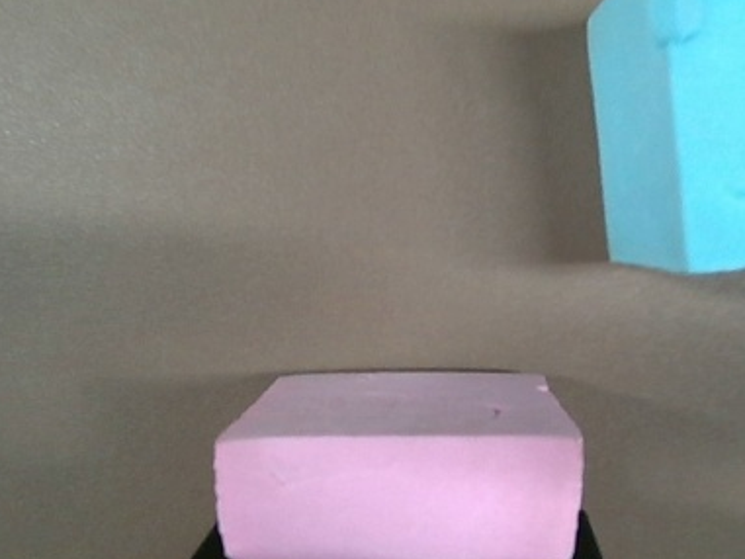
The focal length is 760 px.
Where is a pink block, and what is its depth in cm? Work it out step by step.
Position in the image: (397, 507)
Edges: (229, 557), (569, 557)
Span in pixels = 569 - 229 = 340 px
Actual span ≈ 5.7 cm
Distance = focal length · actual span / span in pixels = 760 · 5.7 / 340 = 12.7 cm
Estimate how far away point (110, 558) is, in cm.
19.3
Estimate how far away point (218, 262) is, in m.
0.190
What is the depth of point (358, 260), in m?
0.192
